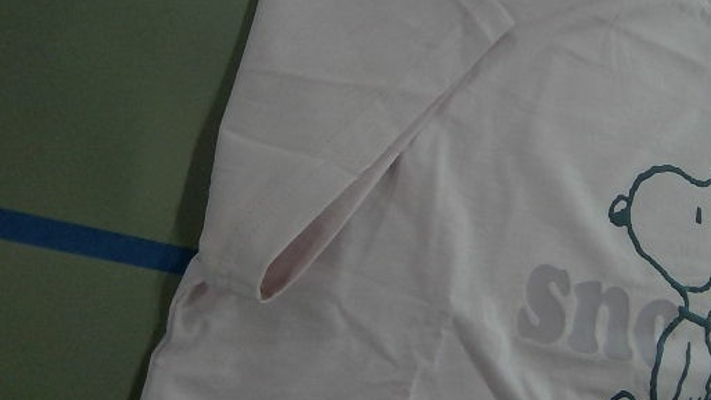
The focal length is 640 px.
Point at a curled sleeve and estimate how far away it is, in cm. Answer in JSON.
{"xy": [370, 25], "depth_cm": 28.7}
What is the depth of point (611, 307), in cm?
32.0
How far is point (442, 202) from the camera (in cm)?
28.8
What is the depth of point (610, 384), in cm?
31.3
